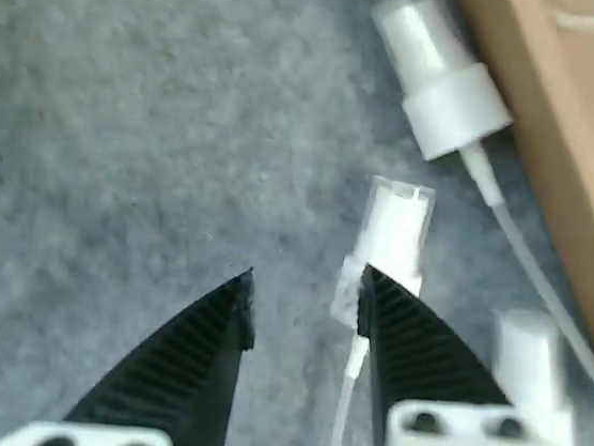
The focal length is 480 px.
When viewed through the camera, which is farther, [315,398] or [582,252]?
[315,398]

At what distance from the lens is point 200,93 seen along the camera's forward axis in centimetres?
13.5

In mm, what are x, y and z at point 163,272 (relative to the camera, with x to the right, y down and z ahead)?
(-41, 15, 148)

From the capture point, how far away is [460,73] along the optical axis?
0.353ft

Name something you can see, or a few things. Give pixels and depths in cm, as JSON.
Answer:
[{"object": "box wall", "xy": [540, 119], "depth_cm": 9.8}]

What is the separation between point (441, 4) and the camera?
0.357 feet

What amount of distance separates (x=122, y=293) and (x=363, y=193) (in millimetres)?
81

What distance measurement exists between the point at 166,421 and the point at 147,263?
73mm

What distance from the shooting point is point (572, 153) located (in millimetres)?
91

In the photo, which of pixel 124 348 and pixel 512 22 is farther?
pixel 124 348

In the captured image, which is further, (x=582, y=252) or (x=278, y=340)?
(x=278, y=340)

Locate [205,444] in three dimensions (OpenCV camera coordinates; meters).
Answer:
(-0.017, 0.041, 0.090)

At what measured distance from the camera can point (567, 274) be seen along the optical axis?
13.0cm

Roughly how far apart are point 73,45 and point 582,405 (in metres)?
0.178

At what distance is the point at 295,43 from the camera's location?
12.9 centimetres

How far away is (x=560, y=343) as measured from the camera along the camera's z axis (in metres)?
0.139

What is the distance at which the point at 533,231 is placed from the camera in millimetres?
132

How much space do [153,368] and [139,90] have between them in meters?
0.080
